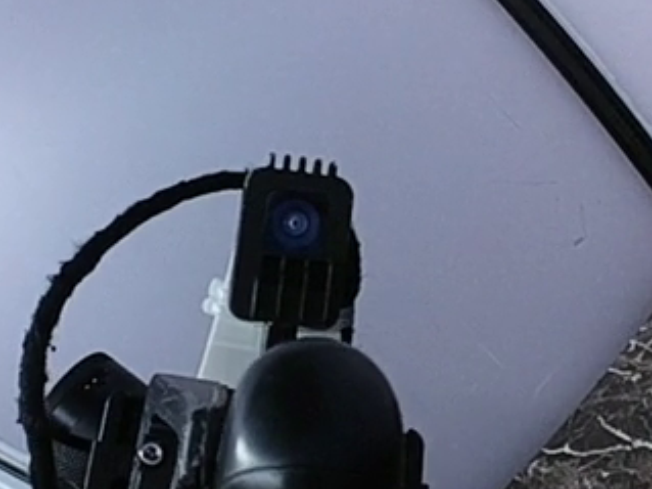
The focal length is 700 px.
Camera-to-spot at x=430, y=236 range (inches)?
Around 30.0 inches.
what is distance of the spot at x=616, y=89 to the camera
Answer in inches.
Around 31.9 inches.
Of the spot at x=121, y=416 and the spot at x=522, y=211, is the latter farther from the camera? Write 1 for yes and 0 for no.
1
depth of the spot at x=636, y=176
Answer in inches.
Around 33.0 inches.
